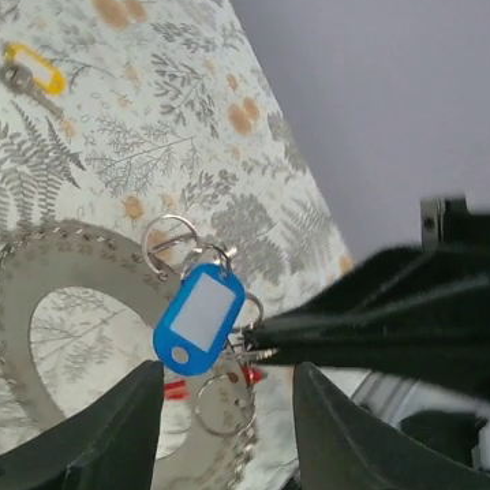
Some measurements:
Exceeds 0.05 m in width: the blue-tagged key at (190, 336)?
no
